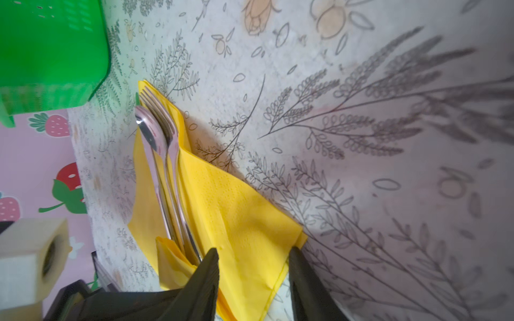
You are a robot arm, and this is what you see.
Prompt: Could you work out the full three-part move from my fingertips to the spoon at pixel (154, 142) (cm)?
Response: Left 8.7cm, then up 2.6cm, then forward 8.8cm

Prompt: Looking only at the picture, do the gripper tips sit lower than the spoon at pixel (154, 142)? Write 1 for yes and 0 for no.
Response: 1

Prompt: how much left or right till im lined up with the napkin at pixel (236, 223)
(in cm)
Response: Left 1.0cm

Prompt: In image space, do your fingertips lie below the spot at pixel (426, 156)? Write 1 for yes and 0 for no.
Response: 1

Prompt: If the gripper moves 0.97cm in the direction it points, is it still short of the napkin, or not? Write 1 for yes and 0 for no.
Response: 1

